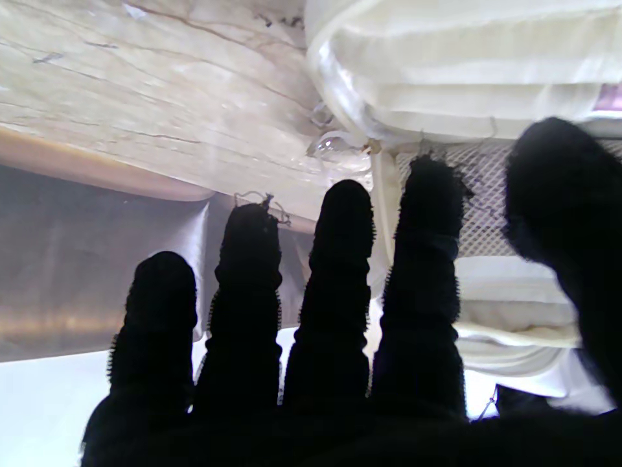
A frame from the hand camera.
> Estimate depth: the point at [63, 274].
~0.366 meters
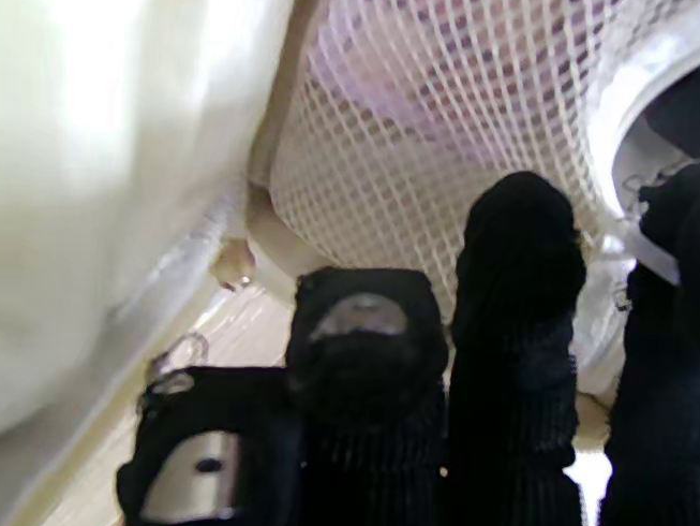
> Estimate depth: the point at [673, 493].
~0.089 meters
